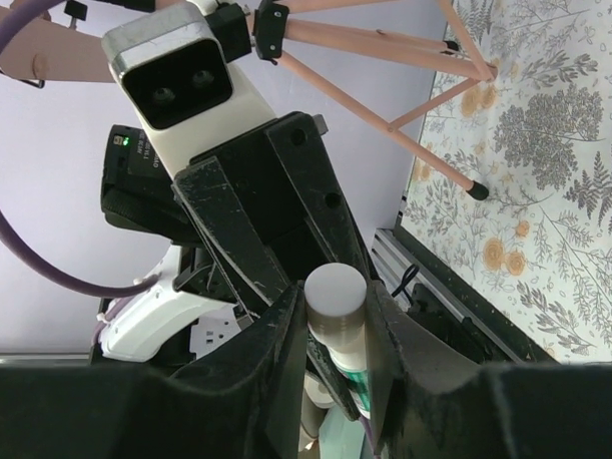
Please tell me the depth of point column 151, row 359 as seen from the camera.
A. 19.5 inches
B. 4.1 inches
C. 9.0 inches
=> A. 19.5 inches
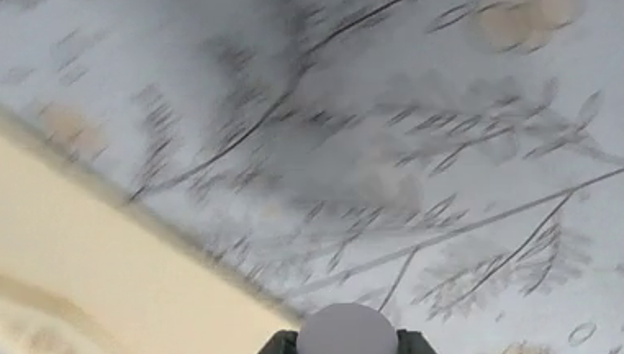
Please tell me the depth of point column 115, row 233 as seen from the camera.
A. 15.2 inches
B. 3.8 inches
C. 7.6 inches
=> C. 7.6 inches
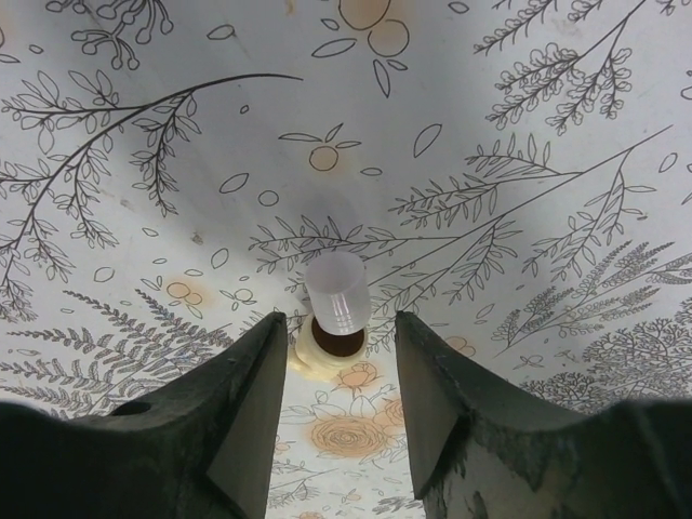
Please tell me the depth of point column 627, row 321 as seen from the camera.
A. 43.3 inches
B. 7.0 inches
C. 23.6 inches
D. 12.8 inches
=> B. 7.0 inches
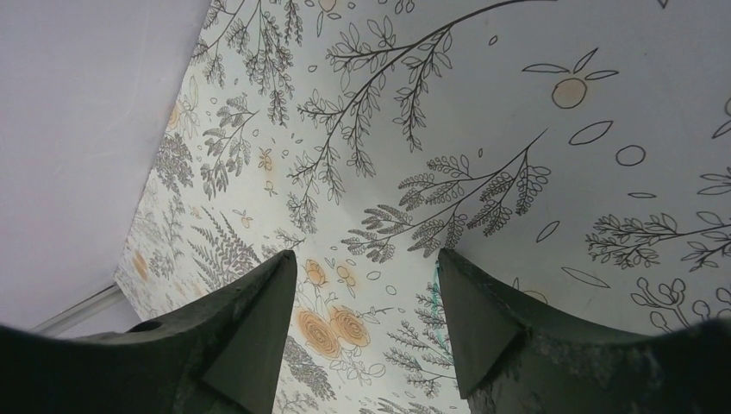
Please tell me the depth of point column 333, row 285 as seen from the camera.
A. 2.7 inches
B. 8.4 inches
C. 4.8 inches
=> B. 8.4 inches
